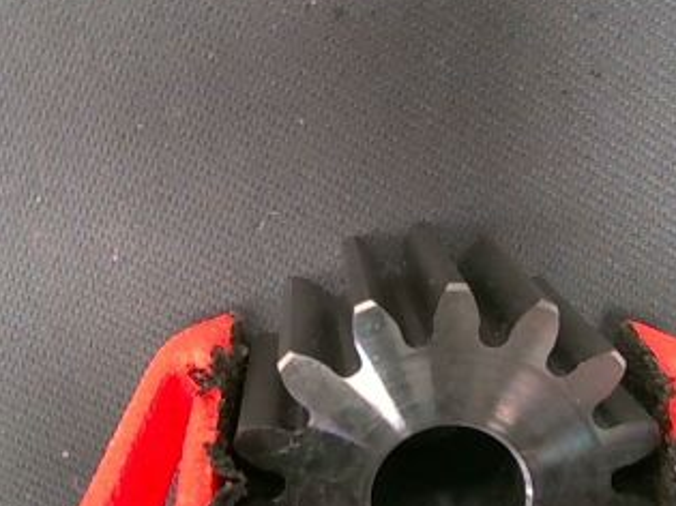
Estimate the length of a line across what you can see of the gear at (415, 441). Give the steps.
Actual size ≈ 4.0 cm
Endpoints: (237, 441), (657, 441)
Size in pixels = 657 − 237 = 420 px
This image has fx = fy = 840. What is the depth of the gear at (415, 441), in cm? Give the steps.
Distance from the camera = focal length × actual size ÷ size in pixels = 840 × 4.0 ÷ 420 = 8.0 cm
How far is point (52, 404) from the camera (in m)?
0.100
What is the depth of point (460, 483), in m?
0.079
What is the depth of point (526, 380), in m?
0.077
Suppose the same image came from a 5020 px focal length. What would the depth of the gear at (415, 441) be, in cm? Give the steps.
Distance from the camera = focal length × actual size ÷ size in pixels = 5020 × 4.0 ÷ 420 = 47.8 cm
